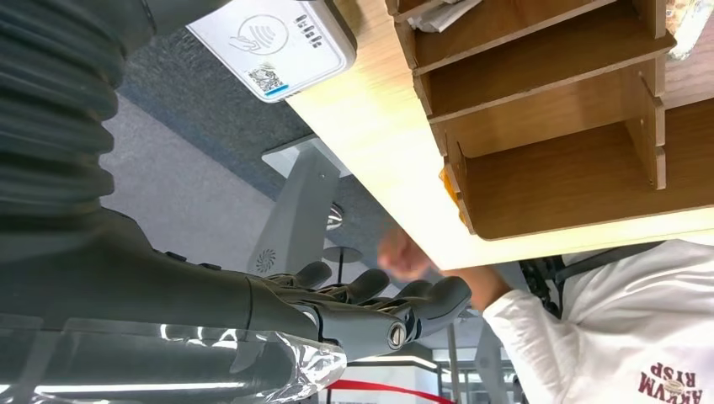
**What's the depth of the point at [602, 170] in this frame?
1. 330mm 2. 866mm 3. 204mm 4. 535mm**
3.

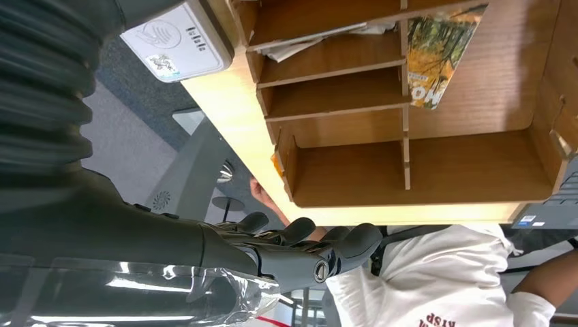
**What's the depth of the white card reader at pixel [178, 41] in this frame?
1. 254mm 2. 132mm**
1.

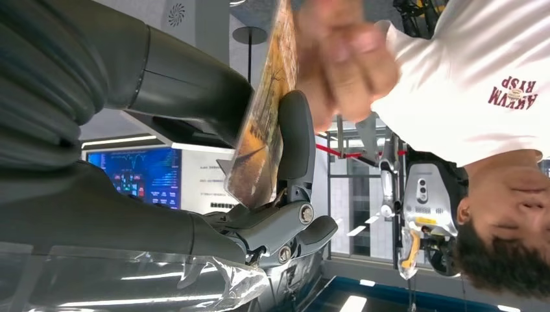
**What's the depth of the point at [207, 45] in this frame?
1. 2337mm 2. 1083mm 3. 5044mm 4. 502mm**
2.

